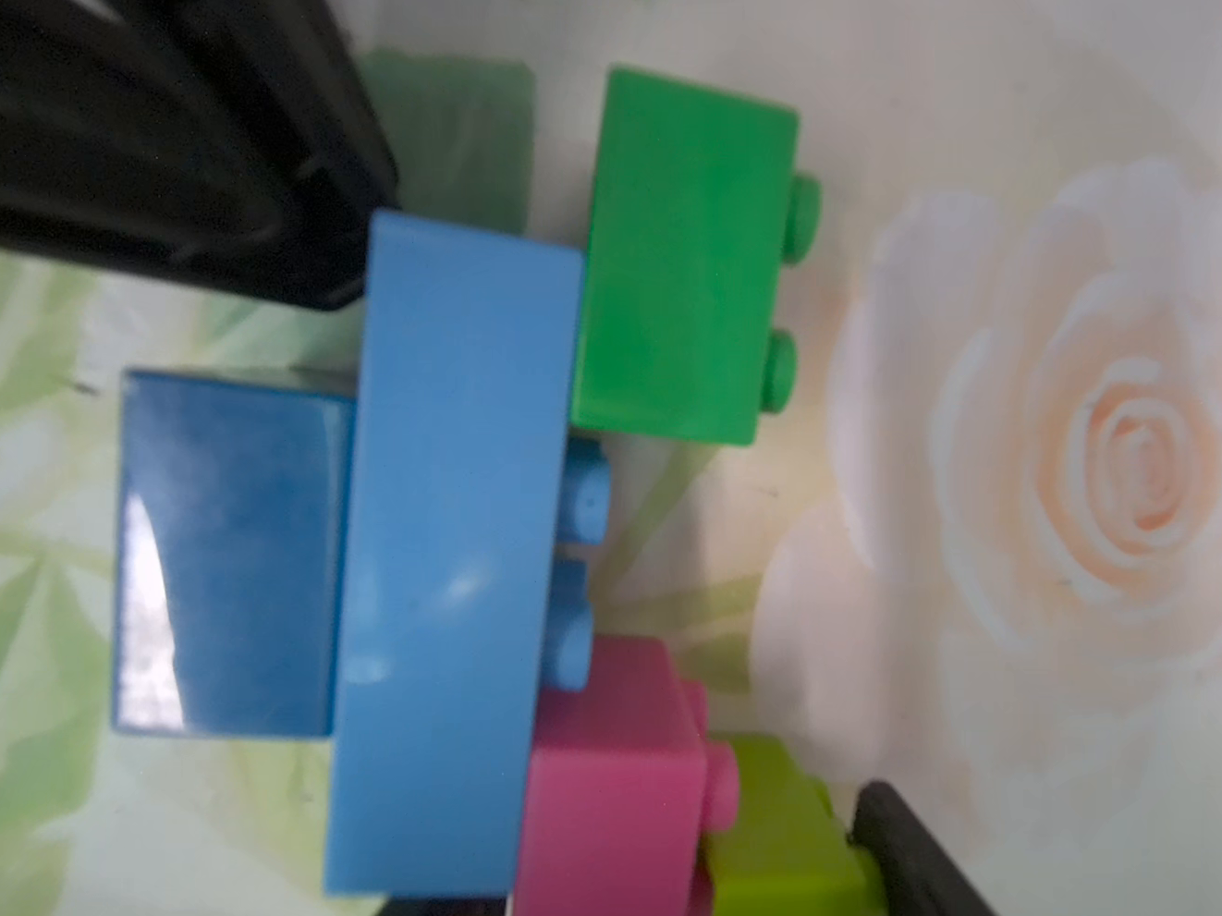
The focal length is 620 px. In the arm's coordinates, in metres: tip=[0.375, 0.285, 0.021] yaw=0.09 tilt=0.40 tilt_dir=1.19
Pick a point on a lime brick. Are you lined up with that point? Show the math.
Lime brick: pixel (780, 872)
Going straight down, the gripper lands at: (685, 805)
Gap right in the image ≈ 0.009 m
Gap up in the image ≈ 0.003 m
Image right, in the arm's axes = (cos(yaw), sin(yaw)) = (cos(0.09), sin(0.09)) = (0.996, 0.090)
Image up, in the arm's axes = (-sin(yaw), cos(yaw)) = (-0.090, 0.996)
Move = gap right · image right + gap up · image up = 0.009 · (0.996, 0.090) + 0.003 · (-0.090, 0.996) = (0.009, 0.004) m
Goal = tip + move = (0.375, 0.285) + (0.009, 0.004) = (0.384, 0.289) m
Distance to move = √(0.009² + 0.004²) = 0.010 m
Lined up (within 0.02 m)? 0.010 < 0.02, so yes
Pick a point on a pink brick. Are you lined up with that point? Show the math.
Pink brick: pixel (608, 822)
Going straight down, the gripper lands at: (685, 805)
Gap right in the image ≈ -0.013 m
Gap up in the image ≈ 0.013 m, after correcting for the viewing angle (in raw pixels, the point is below the landing spot)
Image right, in the arm's axes = (cos(yaw), sin(yaw)) = (cos(0.09), sin(0.09)) = (0.996, 0.090)
Image up, in the arm's axes = (-sin(yaw), cos(yaw)) = (-0.090, 0.996)
Move = gap right · image right + gap up · image up = -0.013 · (0.996, 0.090) + 0.013 · (-0.090, 0.996) = (-0.014, 0.012) m
Goal = tip + move = (0.375, 0.285) + (-0.014, 0.012) = (0.361, 0.297) m
Distance to move = √((-0.014)² + 0.012²) = 0.018 m
Lined up (within 0.02 m)? 0.018 < 0.02, so yes
